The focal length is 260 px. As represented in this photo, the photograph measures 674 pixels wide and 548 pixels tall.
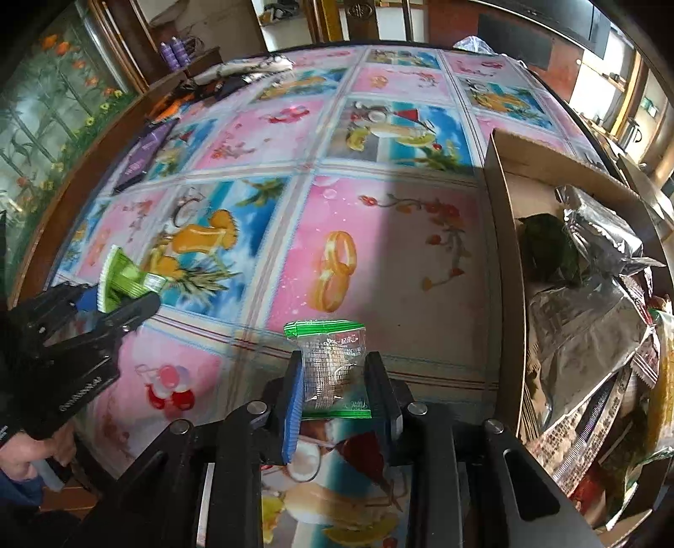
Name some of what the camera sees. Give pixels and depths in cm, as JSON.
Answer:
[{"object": "cardboard box", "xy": [506, 295], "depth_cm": 12.5}]

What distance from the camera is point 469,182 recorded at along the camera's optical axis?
0.17 m

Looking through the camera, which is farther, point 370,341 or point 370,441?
point 370,341

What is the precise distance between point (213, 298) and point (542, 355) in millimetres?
195

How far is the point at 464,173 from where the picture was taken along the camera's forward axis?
0.17m

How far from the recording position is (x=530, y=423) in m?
0.08

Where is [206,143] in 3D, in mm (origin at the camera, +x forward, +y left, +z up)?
(253, 155, 180)

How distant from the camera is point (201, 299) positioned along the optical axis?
0.16 m

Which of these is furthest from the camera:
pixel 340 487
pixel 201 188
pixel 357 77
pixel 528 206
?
pixel 357 77

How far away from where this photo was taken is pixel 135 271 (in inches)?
6.05

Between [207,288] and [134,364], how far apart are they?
89 millimetres

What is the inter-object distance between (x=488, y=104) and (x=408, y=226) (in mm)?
252

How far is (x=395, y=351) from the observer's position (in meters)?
0.13

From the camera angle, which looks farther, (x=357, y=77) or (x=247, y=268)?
(x=357, y=77)

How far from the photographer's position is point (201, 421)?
0.426 feet

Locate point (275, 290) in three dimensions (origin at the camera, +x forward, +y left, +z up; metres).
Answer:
(0.156, 0.035, 0.000)

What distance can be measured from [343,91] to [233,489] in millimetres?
368

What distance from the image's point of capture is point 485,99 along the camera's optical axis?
8.92 inches
